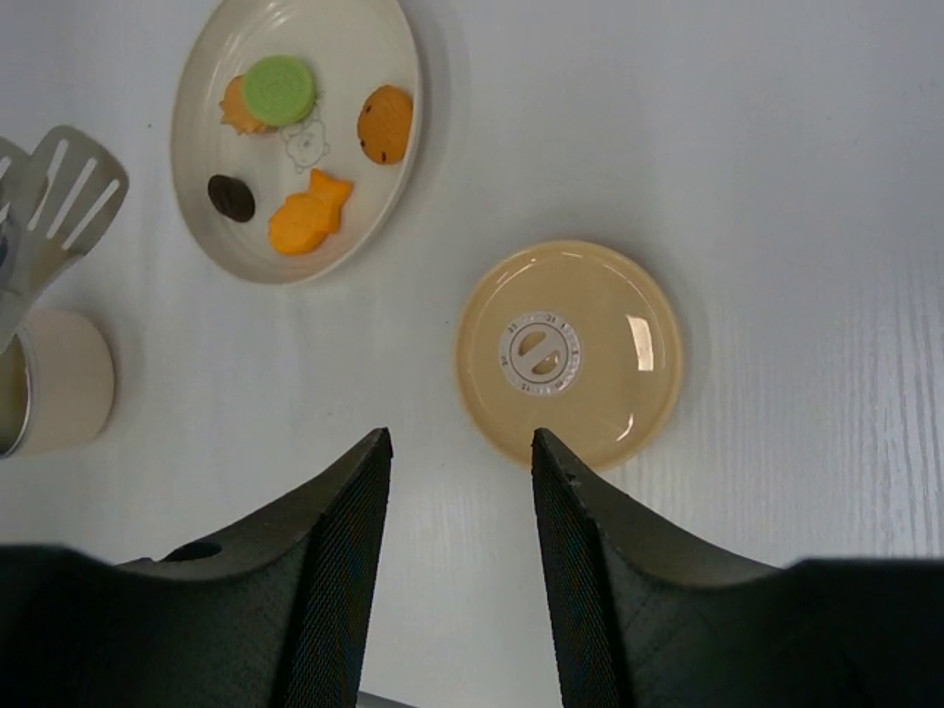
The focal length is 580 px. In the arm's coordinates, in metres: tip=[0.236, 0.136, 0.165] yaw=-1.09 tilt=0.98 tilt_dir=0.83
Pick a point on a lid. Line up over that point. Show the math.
Lid: at (568, 353)
Going straight down, the gripper lands at: (598, 407)
Offset right in the image ≈ -0.015 m
Offset up in the image ≈ 0.026 m
Image right, in the arm's axes = (cos(yaw), sin(yaw)) = (cos(-1.09), sin(-1.09)) = (0.462, -0.887)
Image up, in the arm's axes = (-sin(yaw), cos(yaw)) = (0.887, 0.462)
Move = offset right * image right + offset up * image up = -0.015 * (0.462, -0.887) + 0.026 * (0.887, 0.462) = (0.016, 0.025) m
Goal = tip + move = (0.236, 0.136) + (0.016, 0.025) = (0.252, 0.161) m
Distance to move = sqrt(0.016^2 + 0.025^2) = 0.030 m
Already lined up (within 0.02 m)? 0.030 >= 0.02, so no
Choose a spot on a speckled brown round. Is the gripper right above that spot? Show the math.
Speckled brown round: at (385, 123)
Going straight down, the gripper lands at: (598, 407)
Offset right in the image ≈ -0.119 m
Offset up in the image ≈ 0.158 m
Image right, in the arm's axes = (cos(yaw), sin(yaw)) = (cos(-1.09), sin(-1.09)) = (0.462, -0.887)
Image up, in the arm's axes = (-sin(yaw), cos(yaw)) = (0.887, 0.462)
Move = offset right * image right + offset up * image up = -0.119 * (0.462, -0.887) + 0.158 * (0.887, 0.462) = (0.085, 0.179) m
Goal = tip + move = (0.236, 0.136) + (0.085, 0.179) = (0.321, 0.315) m
Distance to move = sqrt(0.085^2 + 0.179^2) = 0.198 m
Lined up (within 0.02 m)? 0.198 >= 0.02, so no
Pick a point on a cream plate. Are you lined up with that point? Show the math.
Cream plate: at (348, 52)
Going straight down, the gripper lands at: (598, 407)
Offset right in the image ≈ -0.149 m
Offset up in the image ≈ 0.208 m
Image right, in the arm's axes = (cos(yaw), sin(yaw)) = (cos(-1.09), sin(-1.09)) = (0.462, -0.887)
Image up, in the arm's axes = (-sin(yaw), cos(yaw)) = (0.887, 0.462)
Move = offset right * image right + offset up * image up = -0.149 * (0.462, -0.887) + 0.208 * (0.887, 0.462) = (0.116, 0.228) m
Goal = tip + move = (0.236, 0.136) + (0.116, 0.228) = (0.352, 0.364) m
Distance to move = sqrt(0.116^2 + 0.228^2) = 0.256 m
Lined up (within 0.02 m)? 0.256 >= 0.02, so no
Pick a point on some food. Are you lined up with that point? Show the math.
Food: at (309, 214)
Going straight down, the gripper lands at: (598, 407)
Offset right in the image ≈ -0.171 m
Offset up in the image ≈ 0.111 m
Image right, in the arm's axes = (cos(yaw), sin(yaw)) = (cos(-1.09), sin(-1.09)) = (0.462, -0.887)
Image up, in the arm's axes = (-sin(yaw), cos(yaw)) = (0.887, 0.462)
Move = offset right * image right + offset up * image up = -0.171 * (0.462, -0.887) + 0.111 * (0.887, 0.462) = (0.019, 0.203) m
Goal = tip + move = (0.236, 0.136) + (0.019, 0.203) = (0.255, 0.339) m
Distance to move = sqrt(0.019^2 + 0.203^2) = 0.204 m
Lined up (within 0.02 m)? 0.204 >= 0.02, so no
